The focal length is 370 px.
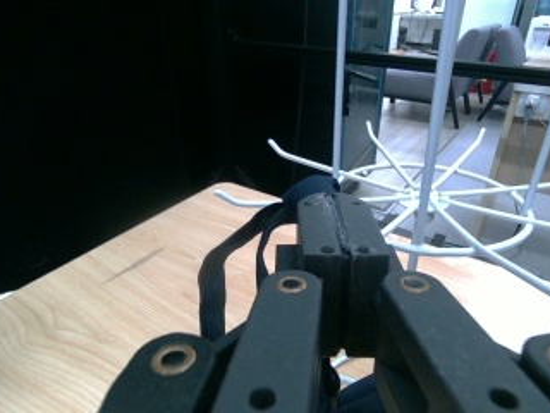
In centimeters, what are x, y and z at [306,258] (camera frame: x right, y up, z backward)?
(0.7, -1.1, -8.2)

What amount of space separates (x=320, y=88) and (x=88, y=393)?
125.3cm

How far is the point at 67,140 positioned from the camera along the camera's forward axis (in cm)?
108.4

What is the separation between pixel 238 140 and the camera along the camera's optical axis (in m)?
1.554

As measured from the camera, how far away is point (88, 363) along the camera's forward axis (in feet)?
1.151

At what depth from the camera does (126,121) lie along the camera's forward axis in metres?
1.216

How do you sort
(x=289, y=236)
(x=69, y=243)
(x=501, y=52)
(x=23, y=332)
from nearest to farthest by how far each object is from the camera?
(x=23, y=332) → (x=289, y=236) → (x=69, y=243) → (x=501, y=52)

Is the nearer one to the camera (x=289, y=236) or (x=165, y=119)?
(x=289, y=236)

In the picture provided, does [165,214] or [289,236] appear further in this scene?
[165,214]

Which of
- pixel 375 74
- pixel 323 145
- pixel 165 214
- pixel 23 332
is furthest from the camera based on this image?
pixel 375 74

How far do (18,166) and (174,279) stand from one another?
79.2 cm

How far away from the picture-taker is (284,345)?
0.183 feet

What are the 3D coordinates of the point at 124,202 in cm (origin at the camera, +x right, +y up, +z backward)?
(-50.6, 1.5, -130.1)

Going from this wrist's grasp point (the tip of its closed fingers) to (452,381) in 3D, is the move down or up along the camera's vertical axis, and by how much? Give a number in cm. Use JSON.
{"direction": "down", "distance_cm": 1.7}

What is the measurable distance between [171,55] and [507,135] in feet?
3.960

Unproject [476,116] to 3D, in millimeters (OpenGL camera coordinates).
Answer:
(1861, 832, -3308)

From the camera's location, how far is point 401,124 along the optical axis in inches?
122.05

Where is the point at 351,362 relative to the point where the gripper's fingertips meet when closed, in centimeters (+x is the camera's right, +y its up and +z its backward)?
(5.4, -13.6, -22.7)

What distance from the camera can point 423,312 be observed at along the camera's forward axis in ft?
0.204

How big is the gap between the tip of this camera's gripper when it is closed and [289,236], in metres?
0.410

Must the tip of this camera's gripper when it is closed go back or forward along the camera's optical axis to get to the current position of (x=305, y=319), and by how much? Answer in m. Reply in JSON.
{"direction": "back", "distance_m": 0.050}

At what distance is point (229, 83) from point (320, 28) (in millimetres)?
388

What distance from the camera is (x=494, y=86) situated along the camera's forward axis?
11.110ft

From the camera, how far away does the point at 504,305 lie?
1.290ft

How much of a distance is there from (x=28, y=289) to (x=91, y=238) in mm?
855

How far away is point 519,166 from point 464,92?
7.058ft

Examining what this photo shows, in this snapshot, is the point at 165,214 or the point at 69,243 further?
the point at 69,243
